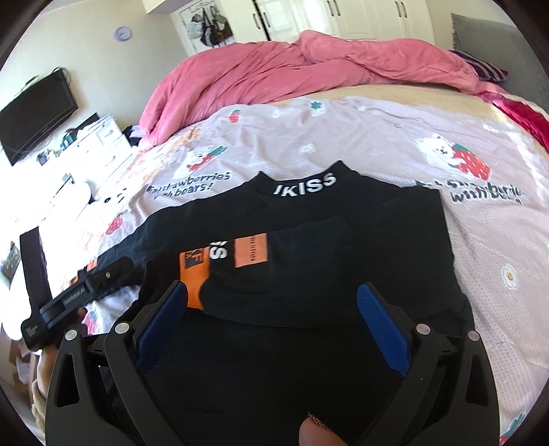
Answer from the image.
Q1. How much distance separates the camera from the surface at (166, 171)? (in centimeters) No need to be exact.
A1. 53 cm, roughly.

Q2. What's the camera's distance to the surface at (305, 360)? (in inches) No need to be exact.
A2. About 6 in.

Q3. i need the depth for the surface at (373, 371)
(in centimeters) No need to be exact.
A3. 13 cm or so.

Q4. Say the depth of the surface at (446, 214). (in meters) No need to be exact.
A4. Its depth is about 0.20 m.

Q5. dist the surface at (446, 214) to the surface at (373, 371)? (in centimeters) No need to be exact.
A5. About 21 cm apart.

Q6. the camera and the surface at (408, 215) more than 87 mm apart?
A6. yes

